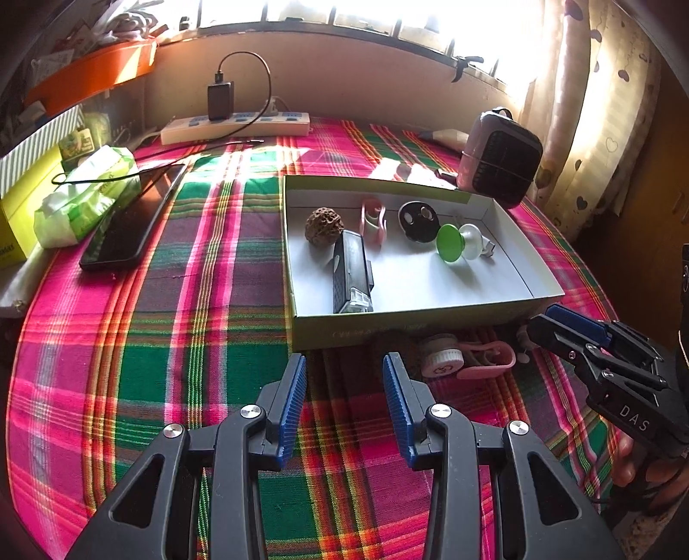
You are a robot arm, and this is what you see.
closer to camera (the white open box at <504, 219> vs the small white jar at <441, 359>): The small white jar.
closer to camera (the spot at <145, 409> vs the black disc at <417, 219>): The spot at <145, 409>.
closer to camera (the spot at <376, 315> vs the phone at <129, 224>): The spot at <376, 315>.
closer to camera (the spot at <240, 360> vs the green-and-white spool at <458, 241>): The spot at <240, 360>.
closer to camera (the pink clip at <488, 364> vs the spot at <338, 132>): The pink clip at <488, 364>.
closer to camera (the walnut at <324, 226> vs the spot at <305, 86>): The walnut at <324, 226>.
